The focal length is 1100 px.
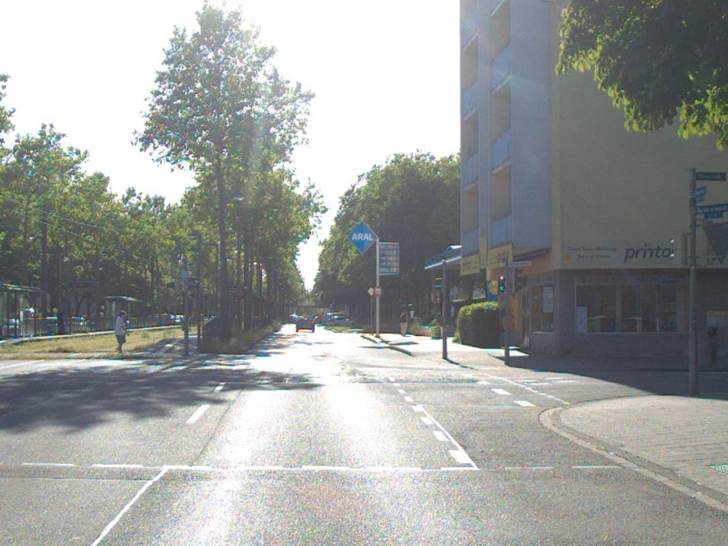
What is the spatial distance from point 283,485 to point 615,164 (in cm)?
3177

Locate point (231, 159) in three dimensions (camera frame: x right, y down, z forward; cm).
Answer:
(-586, -479, 4871)

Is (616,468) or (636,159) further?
(636,159)

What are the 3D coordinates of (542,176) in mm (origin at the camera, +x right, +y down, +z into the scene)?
(6521, -3365, 40445)

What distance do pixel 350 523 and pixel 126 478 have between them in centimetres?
288

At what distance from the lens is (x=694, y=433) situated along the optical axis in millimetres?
13188

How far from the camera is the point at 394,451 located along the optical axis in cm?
1238

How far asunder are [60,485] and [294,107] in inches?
1641

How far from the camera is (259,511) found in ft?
27.6

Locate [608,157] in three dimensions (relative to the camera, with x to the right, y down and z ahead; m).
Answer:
(8.75, -3.94, 39.52)

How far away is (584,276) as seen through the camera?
40.5 meters

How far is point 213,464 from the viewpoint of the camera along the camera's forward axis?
36.9ft

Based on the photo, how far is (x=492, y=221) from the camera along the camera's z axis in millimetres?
44221

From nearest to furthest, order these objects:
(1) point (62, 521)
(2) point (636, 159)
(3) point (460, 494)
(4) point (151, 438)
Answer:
(1) point (62, 521)
(3) point (460, 494)
(4) point (151, 438)
(2) point (636, 159)

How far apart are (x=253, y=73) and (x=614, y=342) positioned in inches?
759

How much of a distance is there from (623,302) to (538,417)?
33088 mm

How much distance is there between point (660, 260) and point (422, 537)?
110 ft

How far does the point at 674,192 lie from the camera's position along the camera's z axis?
39.7m

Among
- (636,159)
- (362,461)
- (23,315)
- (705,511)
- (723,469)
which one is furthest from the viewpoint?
(23,315)

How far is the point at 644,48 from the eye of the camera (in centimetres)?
1299

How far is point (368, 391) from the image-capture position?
70.3 ft

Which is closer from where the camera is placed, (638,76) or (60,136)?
(638,76)

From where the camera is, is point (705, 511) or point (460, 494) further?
point (460, 494)
